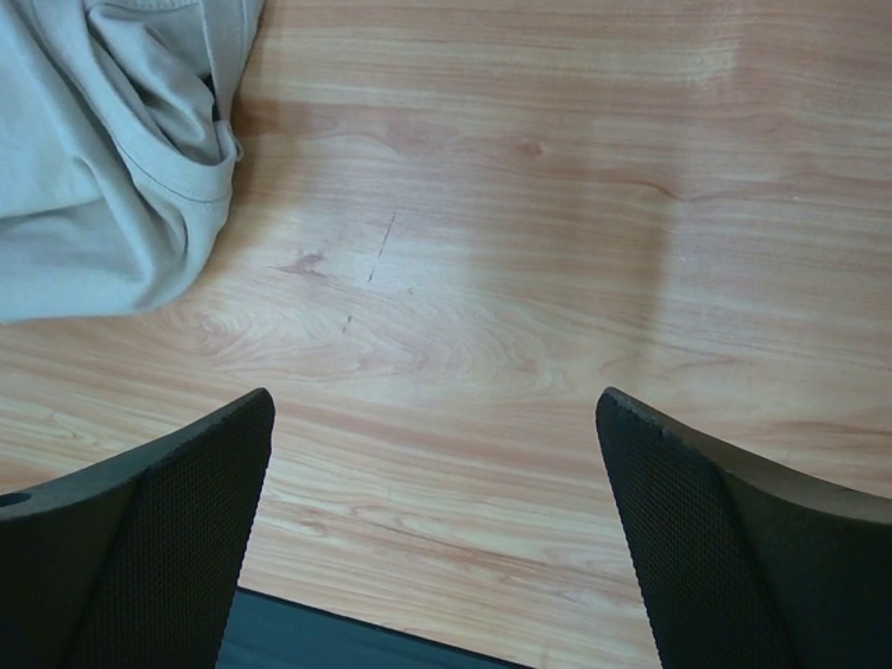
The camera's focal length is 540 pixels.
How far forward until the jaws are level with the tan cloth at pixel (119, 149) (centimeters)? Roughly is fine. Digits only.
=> 10
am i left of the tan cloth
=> no
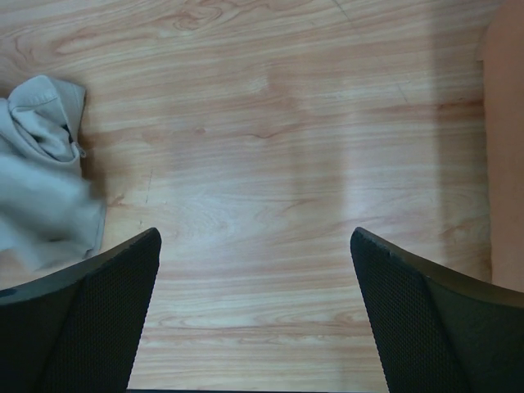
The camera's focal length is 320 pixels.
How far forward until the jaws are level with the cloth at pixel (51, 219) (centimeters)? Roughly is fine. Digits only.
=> 9
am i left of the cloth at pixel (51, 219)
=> no
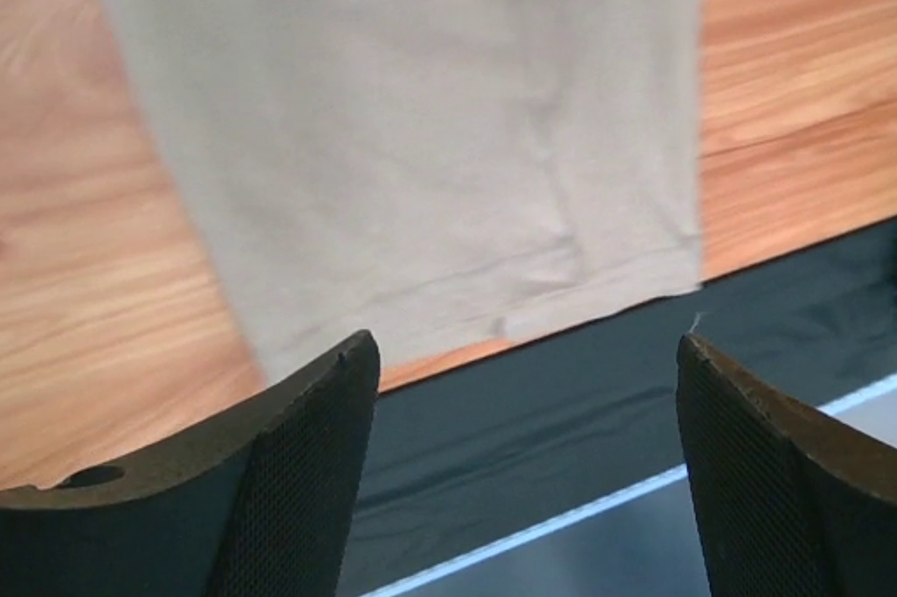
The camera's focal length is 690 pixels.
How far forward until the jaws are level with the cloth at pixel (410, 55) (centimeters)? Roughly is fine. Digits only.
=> 14
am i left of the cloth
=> no
